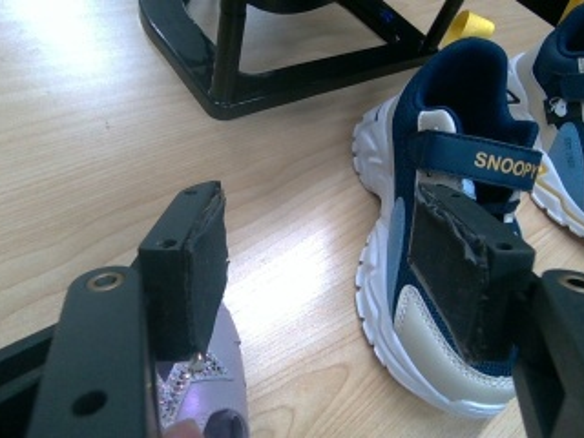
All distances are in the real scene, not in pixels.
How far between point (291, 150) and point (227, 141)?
0.05m

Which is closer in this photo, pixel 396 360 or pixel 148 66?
pixel 396 360

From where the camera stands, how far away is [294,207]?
26.2cm

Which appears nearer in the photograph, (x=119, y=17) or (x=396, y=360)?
(x=396, y=360)

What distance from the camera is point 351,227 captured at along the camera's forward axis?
10.39 inches

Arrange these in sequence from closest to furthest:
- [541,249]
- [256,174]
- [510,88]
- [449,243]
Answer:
[449,243]
[256,174]
[541,249]
[510,88]

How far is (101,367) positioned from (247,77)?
28.3 centimetres

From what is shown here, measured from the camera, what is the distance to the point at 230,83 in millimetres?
277

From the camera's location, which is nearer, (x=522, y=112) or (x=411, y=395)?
(x=411, y=395)

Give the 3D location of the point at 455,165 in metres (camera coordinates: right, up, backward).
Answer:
(0.079, 0.026, -0.191)

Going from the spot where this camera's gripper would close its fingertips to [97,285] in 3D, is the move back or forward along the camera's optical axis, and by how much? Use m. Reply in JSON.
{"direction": "back", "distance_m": 0.033}

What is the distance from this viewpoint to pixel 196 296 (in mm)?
82

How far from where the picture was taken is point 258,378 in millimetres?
195

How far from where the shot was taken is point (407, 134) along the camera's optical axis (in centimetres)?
22.7

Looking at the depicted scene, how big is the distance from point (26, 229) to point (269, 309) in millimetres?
137

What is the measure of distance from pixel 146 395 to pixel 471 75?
0.26 m

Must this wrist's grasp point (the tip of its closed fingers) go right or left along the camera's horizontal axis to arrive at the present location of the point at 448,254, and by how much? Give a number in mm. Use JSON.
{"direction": "right", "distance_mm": 31}

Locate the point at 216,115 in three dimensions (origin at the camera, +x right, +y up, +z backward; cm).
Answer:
(-5.5, 7.5, -28.9)

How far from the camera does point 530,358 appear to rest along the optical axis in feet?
0.24

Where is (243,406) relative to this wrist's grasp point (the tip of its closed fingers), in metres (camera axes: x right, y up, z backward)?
(-0.024, -0.076, -0.044)

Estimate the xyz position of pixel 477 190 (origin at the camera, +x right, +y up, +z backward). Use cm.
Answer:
(9.6, 1.5, -20.3)

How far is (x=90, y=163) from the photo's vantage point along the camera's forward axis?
243 millimetres

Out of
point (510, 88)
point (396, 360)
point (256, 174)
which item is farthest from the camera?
point (510, 88)

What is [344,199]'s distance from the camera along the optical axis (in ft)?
0.91

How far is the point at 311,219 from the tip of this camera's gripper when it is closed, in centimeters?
15.2

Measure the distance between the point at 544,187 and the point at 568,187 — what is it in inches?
0.66

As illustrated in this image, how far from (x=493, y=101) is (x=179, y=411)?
0.24 metres
